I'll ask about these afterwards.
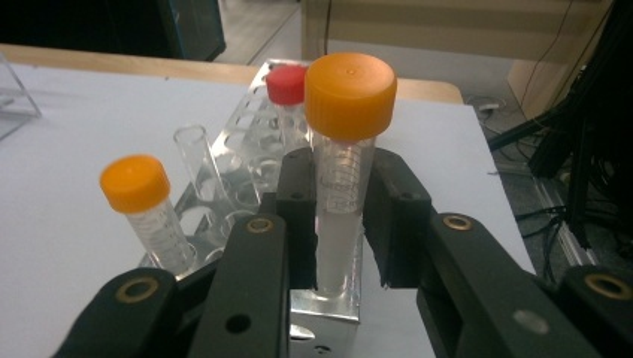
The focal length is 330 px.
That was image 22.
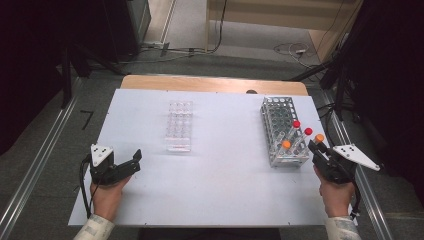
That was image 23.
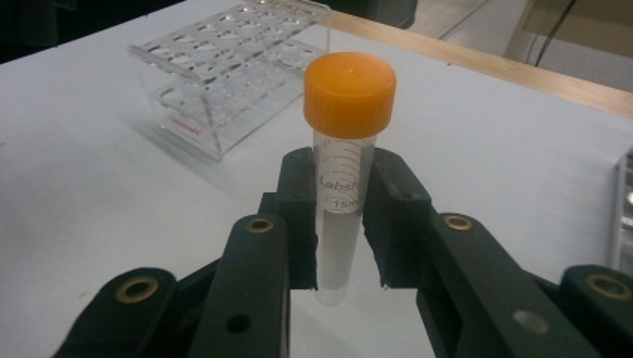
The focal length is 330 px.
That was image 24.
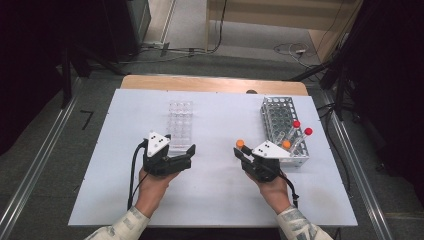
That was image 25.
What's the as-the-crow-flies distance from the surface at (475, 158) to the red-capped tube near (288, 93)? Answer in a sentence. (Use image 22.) It comes to 9.7 inches.
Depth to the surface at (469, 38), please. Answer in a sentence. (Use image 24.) I'd estimate 77.9 inches.
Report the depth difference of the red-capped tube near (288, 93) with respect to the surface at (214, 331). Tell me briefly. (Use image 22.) 3.9 inches farther.
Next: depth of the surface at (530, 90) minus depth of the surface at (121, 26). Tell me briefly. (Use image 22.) 9.6 inches farther.
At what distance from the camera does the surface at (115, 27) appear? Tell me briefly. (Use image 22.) Roughly 50.6 inches from the viewpoint.
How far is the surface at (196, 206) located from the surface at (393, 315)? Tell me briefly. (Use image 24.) Just about 5.8 inches.
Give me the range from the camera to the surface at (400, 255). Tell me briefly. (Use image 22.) Depth: 3.1 inches.
